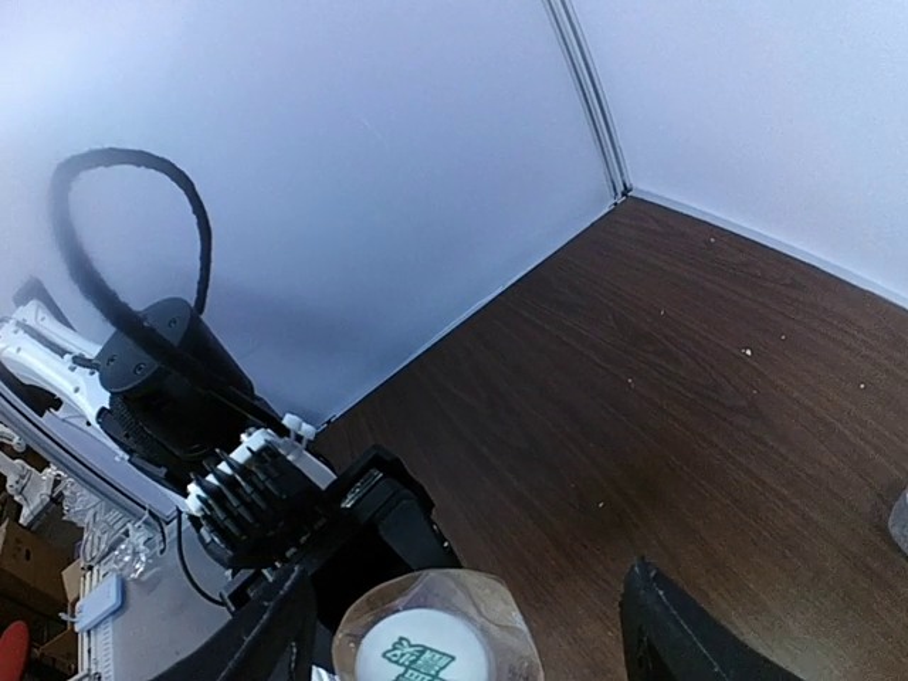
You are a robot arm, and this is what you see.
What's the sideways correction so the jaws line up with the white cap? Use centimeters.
Left by 0.9 centimetres.
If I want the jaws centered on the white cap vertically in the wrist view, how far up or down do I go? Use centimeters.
Down by 1.5 centimetres.
